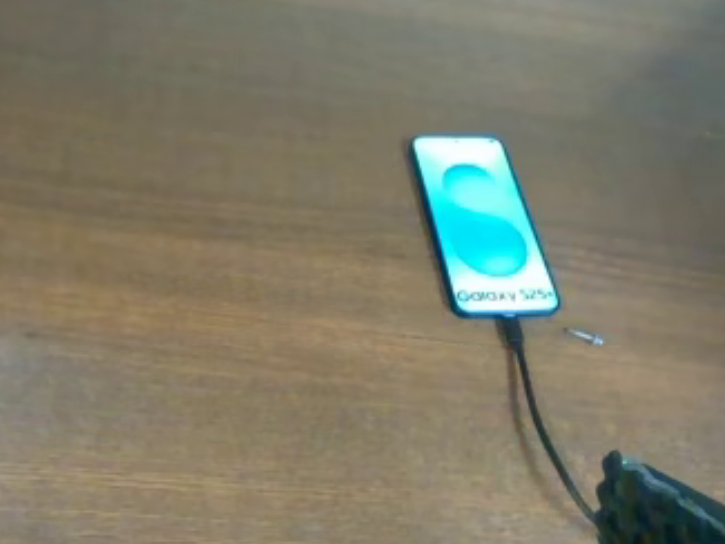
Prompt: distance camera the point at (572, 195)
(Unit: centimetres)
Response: 57.9 cm

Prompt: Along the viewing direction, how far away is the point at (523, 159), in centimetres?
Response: 58.9 cm

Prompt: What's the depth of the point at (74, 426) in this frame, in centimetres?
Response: 39.0 cm

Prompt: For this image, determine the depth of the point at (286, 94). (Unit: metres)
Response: 0.571 m

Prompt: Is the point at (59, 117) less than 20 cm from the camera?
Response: No

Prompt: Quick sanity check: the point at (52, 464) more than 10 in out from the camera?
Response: Yes

